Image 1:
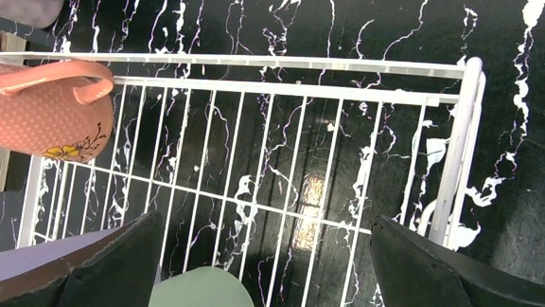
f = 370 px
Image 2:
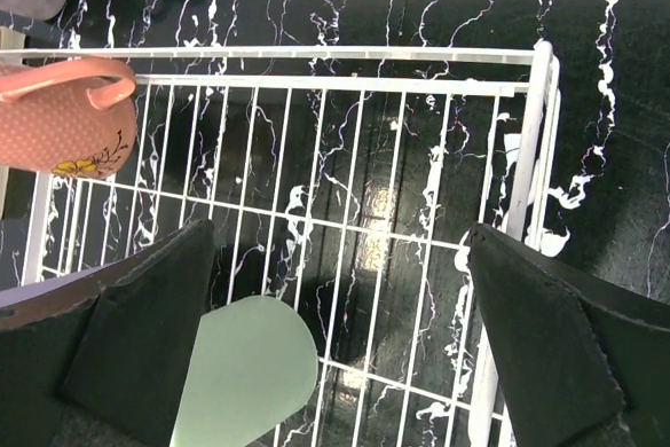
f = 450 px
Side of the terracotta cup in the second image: left.
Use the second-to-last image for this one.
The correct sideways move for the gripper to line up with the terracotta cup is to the left.
